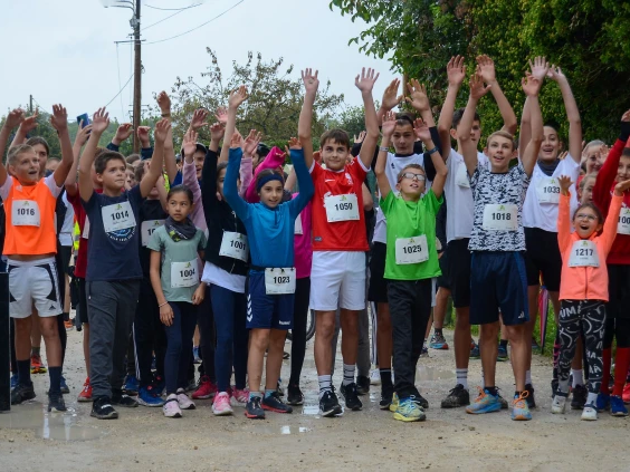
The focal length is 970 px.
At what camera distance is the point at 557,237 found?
7340 millimetres

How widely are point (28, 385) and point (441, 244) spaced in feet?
14.2

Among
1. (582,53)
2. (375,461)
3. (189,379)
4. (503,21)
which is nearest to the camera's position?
(375,461)

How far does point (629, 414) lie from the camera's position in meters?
6.99

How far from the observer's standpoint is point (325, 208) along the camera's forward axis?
717 centimetres

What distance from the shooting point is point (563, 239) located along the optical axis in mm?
7066

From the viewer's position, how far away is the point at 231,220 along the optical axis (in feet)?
24.1

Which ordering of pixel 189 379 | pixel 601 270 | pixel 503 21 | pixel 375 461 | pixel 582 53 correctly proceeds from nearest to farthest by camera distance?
pixel 375 461 < pixel 601 270 < pixel 189 379 < pixel 582 53 < pixel 503 21

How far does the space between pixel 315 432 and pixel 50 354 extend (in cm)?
219

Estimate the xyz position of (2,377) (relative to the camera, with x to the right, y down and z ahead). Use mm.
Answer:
(-2299, 1045, 7185)

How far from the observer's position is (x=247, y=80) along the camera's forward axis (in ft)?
130

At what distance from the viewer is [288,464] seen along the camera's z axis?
217 inches

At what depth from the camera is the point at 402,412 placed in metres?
6.82

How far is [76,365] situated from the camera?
955cm

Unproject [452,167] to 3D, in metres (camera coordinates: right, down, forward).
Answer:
(1.05, -0.52, 7.41)

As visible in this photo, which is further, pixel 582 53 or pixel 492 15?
pixel 492 15

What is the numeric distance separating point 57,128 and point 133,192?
0.74 metres

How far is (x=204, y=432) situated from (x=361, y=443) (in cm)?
108

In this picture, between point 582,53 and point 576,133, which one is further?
point 582,53

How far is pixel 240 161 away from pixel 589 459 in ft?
10.5

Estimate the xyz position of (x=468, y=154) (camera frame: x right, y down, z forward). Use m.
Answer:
(1.14, -0.61, 7.24)

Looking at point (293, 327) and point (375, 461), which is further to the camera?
point (293, 327)

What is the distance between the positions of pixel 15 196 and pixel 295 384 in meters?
2.56
